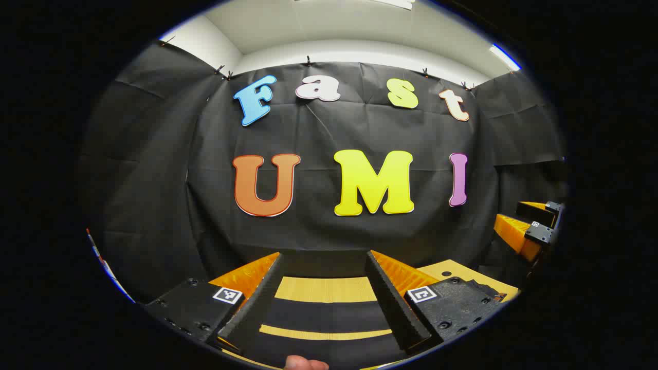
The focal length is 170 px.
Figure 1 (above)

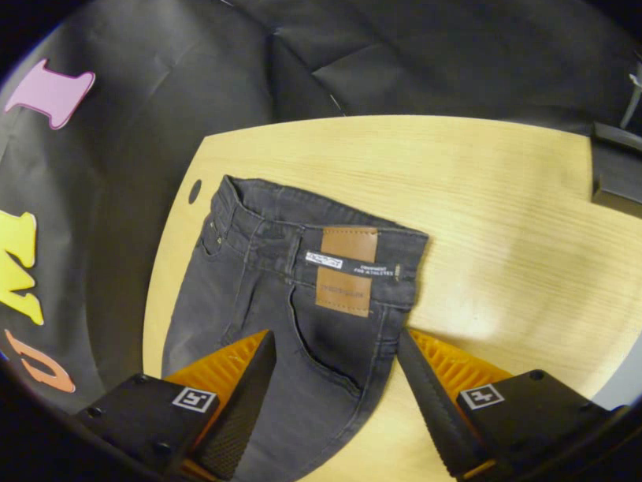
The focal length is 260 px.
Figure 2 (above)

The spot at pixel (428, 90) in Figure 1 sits 716 millimeters from the camera.
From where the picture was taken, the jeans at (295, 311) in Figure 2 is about 204 millimeters away.
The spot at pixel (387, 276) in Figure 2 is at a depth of 154 millimeters.
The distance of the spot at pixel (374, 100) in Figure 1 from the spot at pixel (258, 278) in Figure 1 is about 898 millimeters.
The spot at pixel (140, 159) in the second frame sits 458 millimeters from the camera.
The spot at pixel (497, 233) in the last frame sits 117 millimeters from the camera.
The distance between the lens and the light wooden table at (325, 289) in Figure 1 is 557 millimeters.
